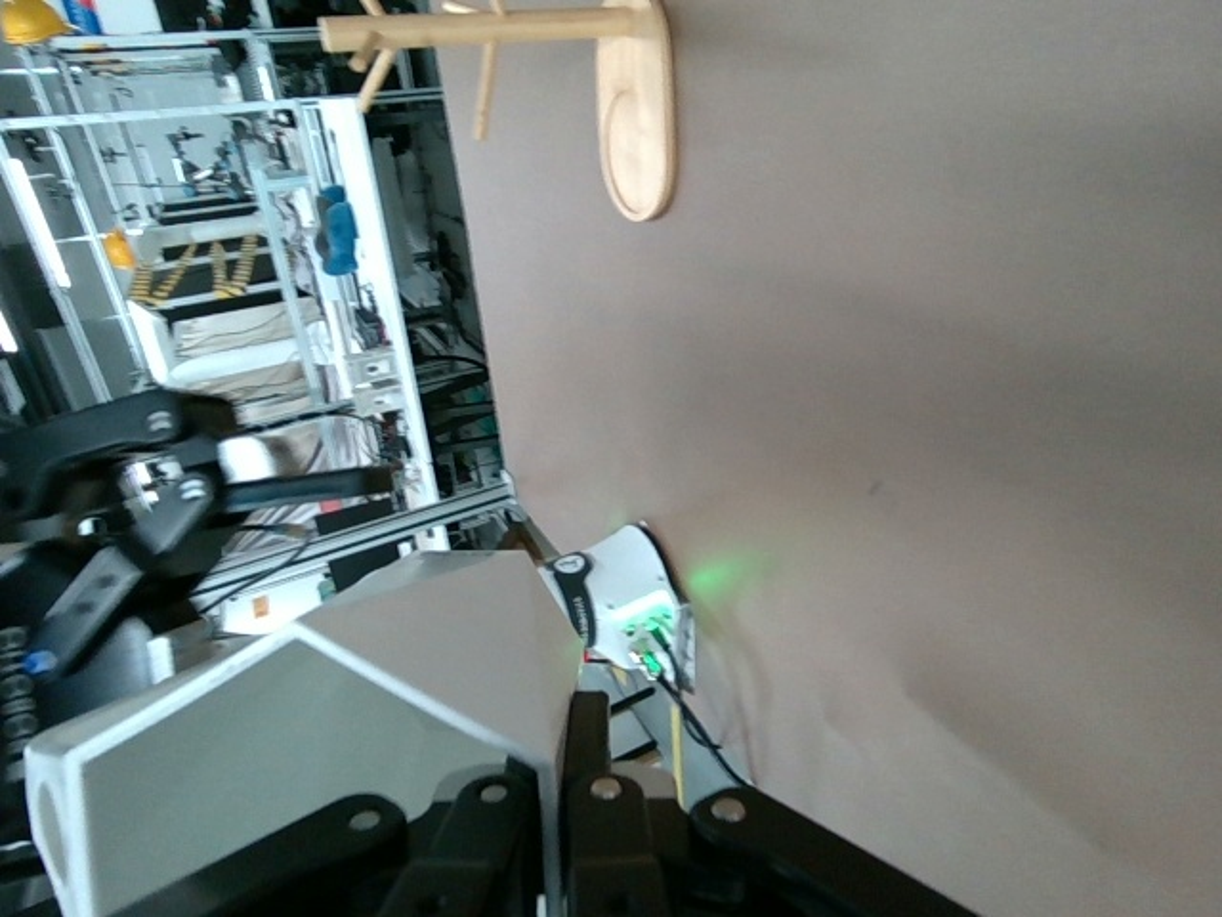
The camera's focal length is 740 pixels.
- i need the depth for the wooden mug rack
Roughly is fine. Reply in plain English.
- 0.74 m, roughly.
